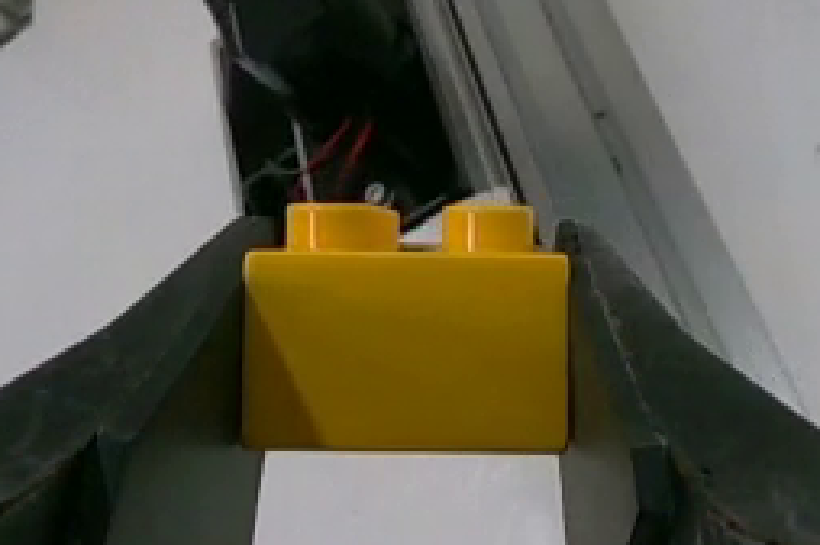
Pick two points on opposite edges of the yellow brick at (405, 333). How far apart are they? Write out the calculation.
Real size ≈ 1.9 cm
Edges: (405, 249), (405, 449)
Size in pixels = 449 - 249 = 200 px
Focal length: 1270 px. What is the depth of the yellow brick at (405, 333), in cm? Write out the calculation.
Depth = focal length × real size / size in pixels = 1270 × 1.9 / 200 = 12.1 cm
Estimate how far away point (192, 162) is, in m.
0.64
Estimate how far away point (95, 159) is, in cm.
69.7
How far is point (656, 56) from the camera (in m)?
0.51
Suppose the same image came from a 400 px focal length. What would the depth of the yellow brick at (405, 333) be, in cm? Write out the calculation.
Depth = focal length × real size / size in pixels = 400 × 1.9 / 200 = 3.8 cm
